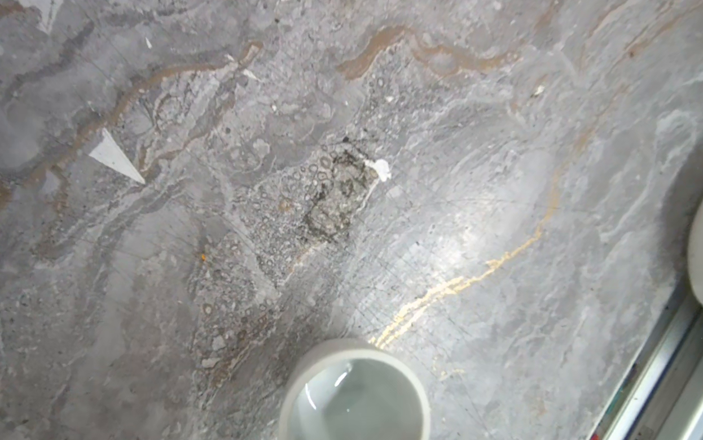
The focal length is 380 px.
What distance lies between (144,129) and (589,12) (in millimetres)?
183

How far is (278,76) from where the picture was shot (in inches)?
5.55

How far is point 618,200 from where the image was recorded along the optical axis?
0.17 metres

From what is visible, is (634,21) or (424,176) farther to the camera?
(634,21)

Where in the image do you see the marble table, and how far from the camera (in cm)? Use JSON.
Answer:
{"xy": [153, 201], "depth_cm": 12.9}

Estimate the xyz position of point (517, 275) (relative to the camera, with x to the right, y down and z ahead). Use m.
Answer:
(0.070, 0.023, 0.162)

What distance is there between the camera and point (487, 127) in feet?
0.53

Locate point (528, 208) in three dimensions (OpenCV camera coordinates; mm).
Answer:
(74, -4, 164)

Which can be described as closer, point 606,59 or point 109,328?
point 109,328

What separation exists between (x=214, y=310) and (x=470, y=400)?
0.11m

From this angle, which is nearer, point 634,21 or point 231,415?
point 231,415

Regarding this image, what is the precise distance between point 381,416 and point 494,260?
0.248ft

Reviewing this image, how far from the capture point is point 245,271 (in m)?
0.14

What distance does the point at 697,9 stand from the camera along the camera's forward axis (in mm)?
185

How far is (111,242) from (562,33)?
19.1 cm

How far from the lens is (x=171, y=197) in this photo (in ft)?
0.43

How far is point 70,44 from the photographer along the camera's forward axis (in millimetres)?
125

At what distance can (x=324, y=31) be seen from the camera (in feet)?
0.48

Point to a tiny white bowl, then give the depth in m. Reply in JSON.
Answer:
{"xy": [352, 430], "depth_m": 0.131}
